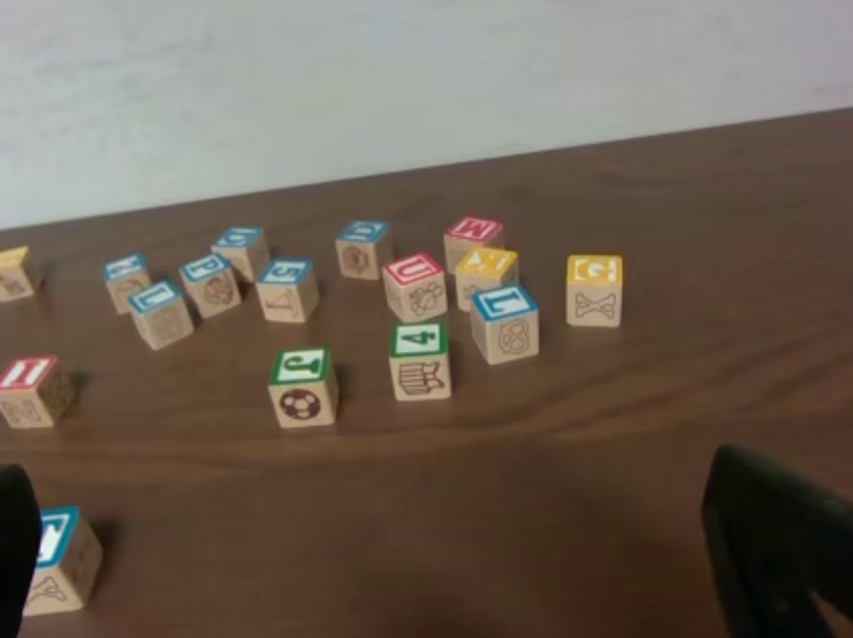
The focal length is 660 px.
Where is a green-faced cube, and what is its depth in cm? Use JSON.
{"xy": [418, 341], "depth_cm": 34.9}
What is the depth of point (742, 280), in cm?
39.8
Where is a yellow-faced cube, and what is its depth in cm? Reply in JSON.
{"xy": [594, 272], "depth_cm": 38.2}
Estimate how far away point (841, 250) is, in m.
0.408
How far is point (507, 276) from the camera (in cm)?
39.6
